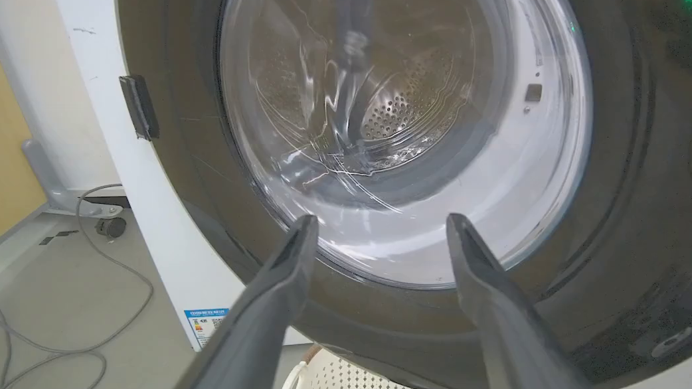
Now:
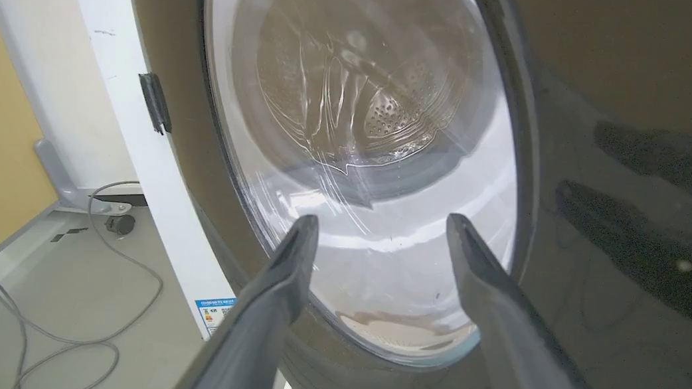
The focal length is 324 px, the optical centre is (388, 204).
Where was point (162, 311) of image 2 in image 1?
[152, 318]
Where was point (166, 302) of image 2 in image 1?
[156, 309]
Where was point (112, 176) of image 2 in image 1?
[104, 178]
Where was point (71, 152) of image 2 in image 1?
[60, 153]
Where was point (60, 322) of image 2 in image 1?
[46, 330]
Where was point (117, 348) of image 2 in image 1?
[105, 357]
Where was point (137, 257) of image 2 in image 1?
[127, 262]
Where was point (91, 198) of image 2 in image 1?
[81, 200]
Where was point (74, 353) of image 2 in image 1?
[60, 363]
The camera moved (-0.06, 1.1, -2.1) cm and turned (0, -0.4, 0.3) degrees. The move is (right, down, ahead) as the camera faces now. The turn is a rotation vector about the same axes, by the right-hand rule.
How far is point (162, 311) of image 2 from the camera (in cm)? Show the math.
Match in image 1: (152, 318)
Lens distortion: small
Without the rotation = (152, 318) rotated by (0, 0.4, -0.3) degrees = (156, 319)
Shift in y = 319 - 311 = 8 px, too small to triangulate
Depth ~ 67.4 cm
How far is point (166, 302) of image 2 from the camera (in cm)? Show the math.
Match in image 1: (156, 309)
Lens distortion: small
Without the rotation = (156, 309) rotated by (0, 0.4, -0.3) degrees = (160, 310)
Shift in y = 310 - 302 = 8 px, too small to triangulate
Depth ~ 69.5 cm
